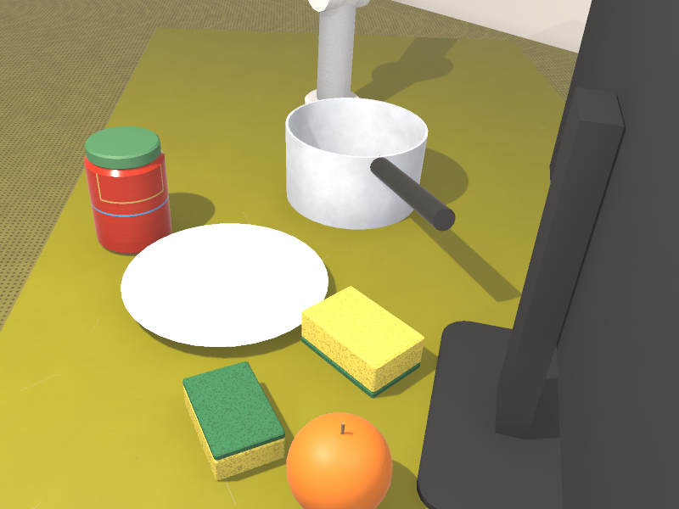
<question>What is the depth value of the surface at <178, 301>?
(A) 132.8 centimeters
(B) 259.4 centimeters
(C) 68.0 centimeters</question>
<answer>C</answer>
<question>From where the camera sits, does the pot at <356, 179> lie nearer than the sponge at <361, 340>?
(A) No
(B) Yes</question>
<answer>A</answer>
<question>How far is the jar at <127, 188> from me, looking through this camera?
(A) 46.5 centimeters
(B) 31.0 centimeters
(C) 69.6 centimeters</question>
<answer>C</answer>
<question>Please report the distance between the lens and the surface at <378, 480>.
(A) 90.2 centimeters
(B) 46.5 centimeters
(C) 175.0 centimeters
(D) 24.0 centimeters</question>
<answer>B</answer>
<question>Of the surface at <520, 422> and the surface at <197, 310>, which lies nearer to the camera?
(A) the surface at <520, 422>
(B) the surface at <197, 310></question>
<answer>A</answer>
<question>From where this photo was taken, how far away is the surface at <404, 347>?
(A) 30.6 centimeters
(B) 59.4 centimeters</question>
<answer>B</answer>
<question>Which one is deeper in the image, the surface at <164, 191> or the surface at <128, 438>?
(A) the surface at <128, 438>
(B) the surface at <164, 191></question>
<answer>B</answer>
